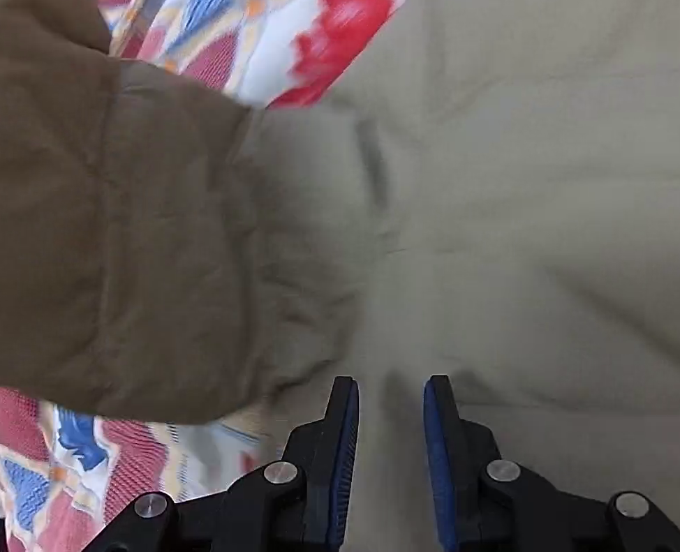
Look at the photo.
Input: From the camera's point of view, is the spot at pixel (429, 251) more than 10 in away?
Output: No.
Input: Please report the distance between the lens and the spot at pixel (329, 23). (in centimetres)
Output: The depth is 25.6 cm.
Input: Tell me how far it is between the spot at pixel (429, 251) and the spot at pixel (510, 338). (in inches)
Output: Somewhere around 1.8 in.
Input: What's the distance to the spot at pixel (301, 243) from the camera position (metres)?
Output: The spot at pixel (301, 243) sits about 0.187 m away.
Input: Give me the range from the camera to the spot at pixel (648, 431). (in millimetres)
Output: It's roughly 92 mm from the lens.
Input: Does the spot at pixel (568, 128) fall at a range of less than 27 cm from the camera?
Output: Yes.
